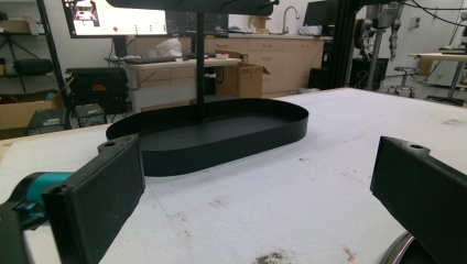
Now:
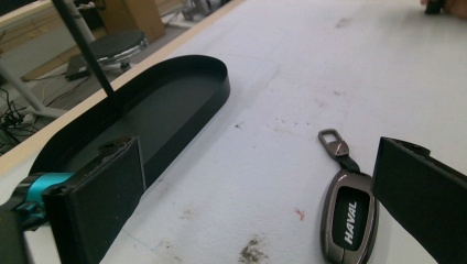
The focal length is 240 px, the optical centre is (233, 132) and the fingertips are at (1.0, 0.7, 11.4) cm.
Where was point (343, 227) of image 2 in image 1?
out of view
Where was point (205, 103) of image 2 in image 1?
[268, 129]
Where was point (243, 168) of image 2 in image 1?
[294, 191]
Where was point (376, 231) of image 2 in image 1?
out of view
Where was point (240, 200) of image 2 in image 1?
[278, 214]
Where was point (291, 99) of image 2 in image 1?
[370, 157]
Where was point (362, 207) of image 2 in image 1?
out of view
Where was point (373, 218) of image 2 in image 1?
out of view
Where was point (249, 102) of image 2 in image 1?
[321, 148]
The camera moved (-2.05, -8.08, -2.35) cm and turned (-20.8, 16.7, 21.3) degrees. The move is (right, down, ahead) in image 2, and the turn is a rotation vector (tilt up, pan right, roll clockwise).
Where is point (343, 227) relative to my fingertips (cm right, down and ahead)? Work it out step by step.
In image 1: out of view, so can't triangulate
Depth by eye ~ 18.9 cm
Right of the camera = (x - centre x) * depth / focal length = (343 - 233) * 18.9 / 240 = 8.7 cm
Down from the camera = (y - centre y) * depth / focal length = (227 - 132) * 18.9 / 240 = 7.5 cm
Offset = (right, down, depth) - fingertips = (8.7, 7.5, 18.9) - (1.0, 0.7, 11.4) = (7.7, 6.8, 7.5) cm
Between the fingers? no
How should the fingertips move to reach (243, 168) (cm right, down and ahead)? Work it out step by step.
In image 1: (294, 191)
Lens distortion: small
Without the rotation = (294, 191) rotated by (20.8, -16.7, -21.3) degrees = (224, 91)
Disparity in y = 91 - 168 = -77 px
Pixels from centre = 91 - 132 = -41 px
Depth = (focal length * move down - pixels from centre * move ahead) / disparity = (240 * (-8.08) - (-41) * (-2.35)) / (-77) = (-1939.2 - 96.35) / (-77) = -2035.55 / (-77) = 26.4 cm
Right of the camera = (x - centre x) * depth / focal length = (243 - 233) * 26.4 / 240 = 1.1 cm
Down from the camera = (y - centre y) * depth / focal length = (168 - 132) * 26.4 / 240 = 4.0 cm
Offset = (right, down, depth) - fingertips = (1.1, 4.0, 26.4) - (1.0, 0.7, 11.4) = (0.1, 3.3, 15.0) cm
Between the fingers? no
